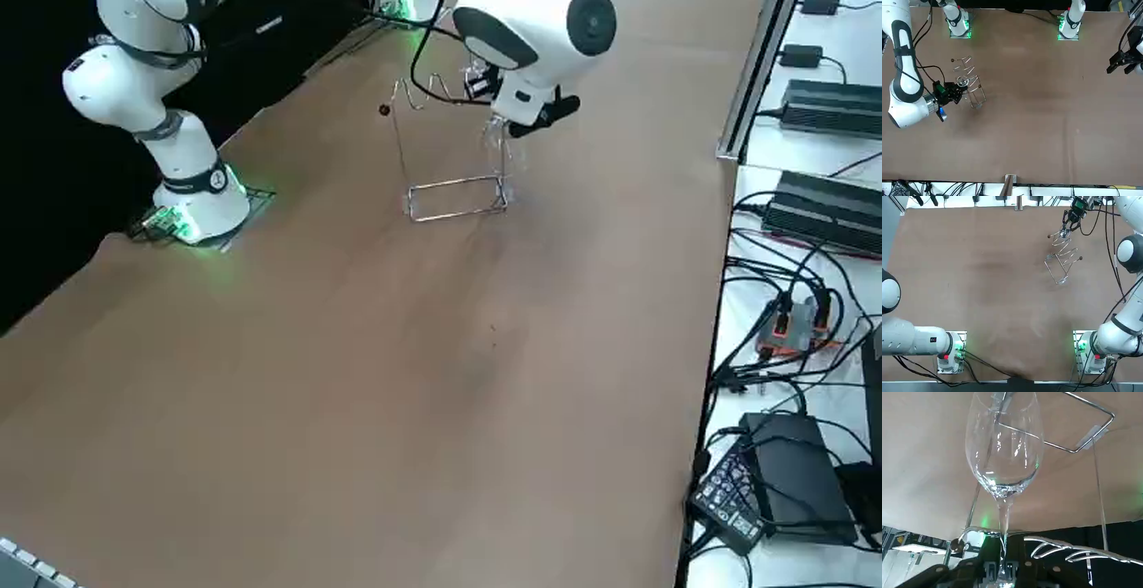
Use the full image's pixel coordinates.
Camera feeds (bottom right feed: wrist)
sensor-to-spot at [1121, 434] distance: 33.0 cm
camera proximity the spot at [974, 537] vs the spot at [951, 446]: the spot at [951, 446]
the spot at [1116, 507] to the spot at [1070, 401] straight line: 49.7 cm
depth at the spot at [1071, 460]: 41.0 cm
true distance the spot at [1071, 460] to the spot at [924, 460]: 41.0 cm
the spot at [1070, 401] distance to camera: 28.1 cm
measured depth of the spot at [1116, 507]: 61.3 cm
